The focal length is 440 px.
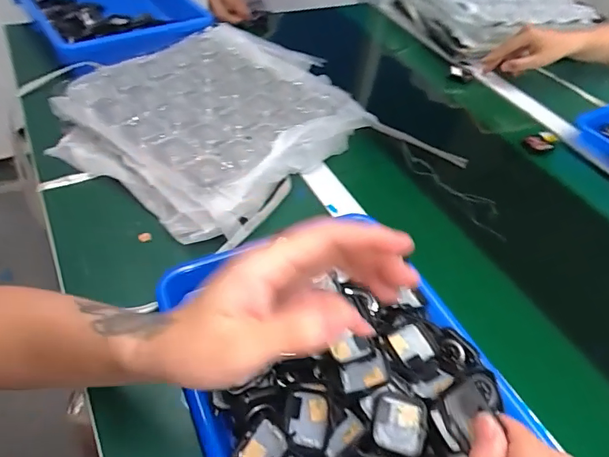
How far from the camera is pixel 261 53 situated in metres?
0.697

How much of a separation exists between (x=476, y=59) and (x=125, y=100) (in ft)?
2.007

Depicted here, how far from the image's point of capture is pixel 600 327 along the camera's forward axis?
2.749 feet

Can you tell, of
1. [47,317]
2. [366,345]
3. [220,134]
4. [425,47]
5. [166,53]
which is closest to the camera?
[47,317]

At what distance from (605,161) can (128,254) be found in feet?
2.216

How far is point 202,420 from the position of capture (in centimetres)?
34.1

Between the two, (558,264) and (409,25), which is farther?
(409,25)

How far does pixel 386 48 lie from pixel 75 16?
24.46 inches

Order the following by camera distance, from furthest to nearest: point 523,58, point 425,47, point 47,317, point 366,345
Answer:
point 425,47, point 523,58, point 366,345, point 47,317

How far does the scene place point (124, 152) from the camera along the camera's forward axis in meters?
0.524

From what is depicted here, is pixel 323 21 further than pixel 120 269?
Yes

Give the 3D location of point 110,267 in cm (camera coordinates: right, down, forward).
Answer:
(-22.0, 4.4, 50.3)

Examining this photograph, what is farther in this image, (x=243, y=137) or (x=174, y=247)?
(x=243, y=137)

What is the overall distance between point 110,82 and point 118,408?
0.440 metres

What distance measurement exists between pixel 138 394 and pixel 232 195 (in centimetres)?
21.1

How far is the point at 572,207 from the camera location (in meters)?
0.751

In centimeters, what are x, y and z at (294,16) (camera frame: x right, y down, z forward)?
(-2.1, -47.7, 99.7)

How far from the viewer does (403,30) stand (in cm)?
95.3

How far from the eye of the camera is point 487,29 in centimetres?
81.2

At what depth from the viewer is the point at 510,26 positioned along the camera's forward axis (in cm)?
81.1

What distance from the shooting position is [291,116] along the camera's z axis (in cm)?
57.1

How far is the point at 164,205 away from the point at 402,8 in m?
0.761

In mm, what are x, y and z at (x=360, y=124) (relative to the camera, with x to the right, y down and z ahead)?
(79, -146, 626)
